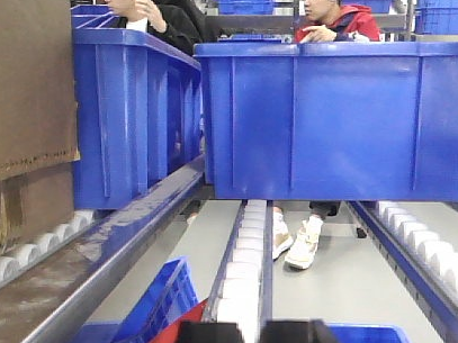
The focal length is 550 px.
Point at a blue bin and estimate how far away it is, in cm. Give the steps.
Location: (333, 119)
Edges: (360, 42), (360, 199)
Size in the image = 199 - 42 = 157 px
Actual size ≈ 17.1 cm
Distance from the camera = focal length * actual size / size in the image = 550 * 17.1 / 157 = 59.9 cm
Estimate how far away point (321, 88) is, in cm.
60.7
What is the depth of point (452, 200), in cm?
62.8
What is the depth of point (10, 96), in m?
0.386
